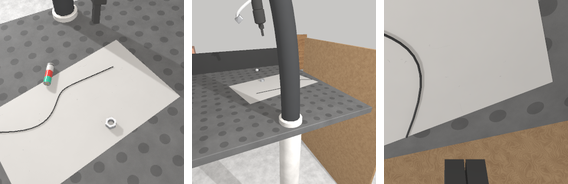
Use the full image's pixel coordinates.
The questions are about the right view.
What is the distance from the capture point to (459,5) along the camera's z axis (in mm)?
404

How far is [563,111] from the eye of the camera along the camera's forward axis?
58.1cm

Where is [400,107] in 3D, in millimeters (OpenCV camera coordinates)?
(-103, 21, 487)

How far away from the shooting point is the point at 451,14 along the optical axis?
0.41 m

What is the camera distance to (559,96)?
555 millimetres

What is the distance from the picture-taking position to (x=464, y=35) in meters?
0.43

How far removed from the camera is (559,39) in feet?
1.57

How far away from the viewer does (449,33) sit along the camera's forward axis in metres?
0.43

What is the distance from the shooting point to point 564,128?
2.608 ft

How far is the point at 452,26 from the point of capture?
420mm
